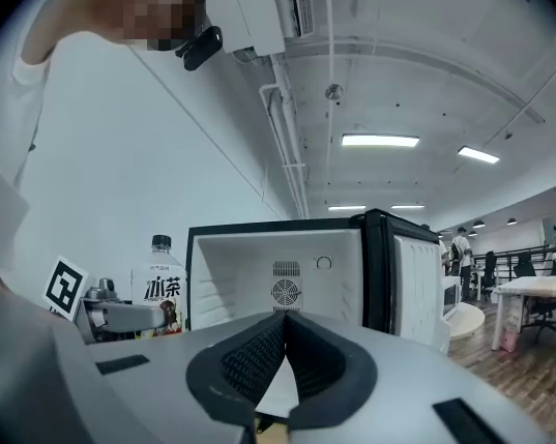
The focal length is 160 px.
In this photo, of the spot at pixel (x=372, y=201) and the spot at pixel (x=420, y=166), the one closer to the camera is the spot at pixel (x=420, y=166).
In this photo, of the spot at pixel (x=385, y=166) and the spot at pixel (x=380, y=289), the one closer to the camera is the spot at pixel (x=380, y=289).
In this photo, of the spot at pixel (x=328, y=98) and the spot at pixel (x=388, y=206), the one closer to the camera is the spot at pixel (x=328, y=98).
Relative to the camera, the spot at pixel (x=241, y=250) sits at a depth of 0.5 meters.
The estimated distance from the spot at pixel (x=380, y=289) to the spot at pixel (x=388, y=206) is 5.9 meters.
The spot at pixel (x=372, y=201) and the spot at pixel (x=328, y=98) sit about 4.5 meters from each other.
